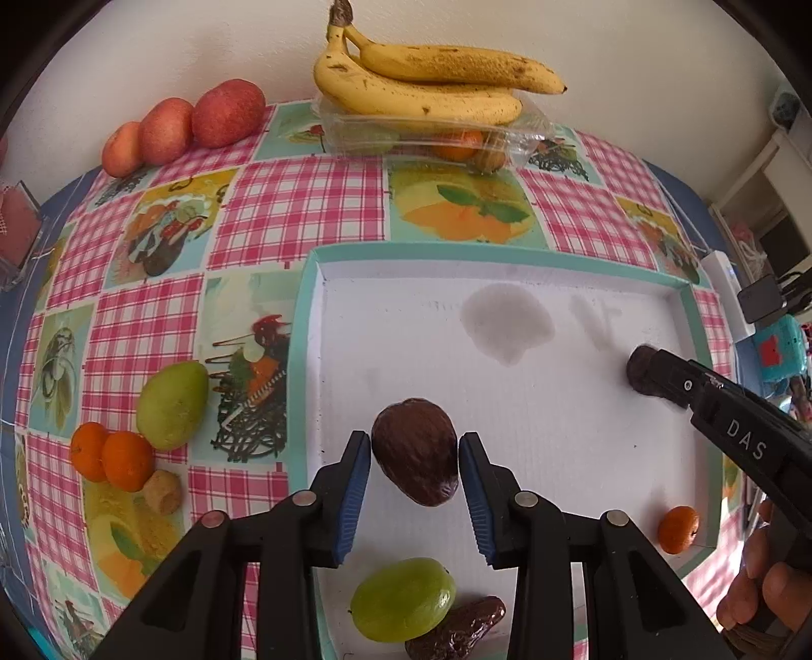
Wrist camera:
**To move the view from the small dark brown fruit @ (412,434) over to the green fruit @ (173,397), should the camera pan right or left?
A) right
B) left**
B

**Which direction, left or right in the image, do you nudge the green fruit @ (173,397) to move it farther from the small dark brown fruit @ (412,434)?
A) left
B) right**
A

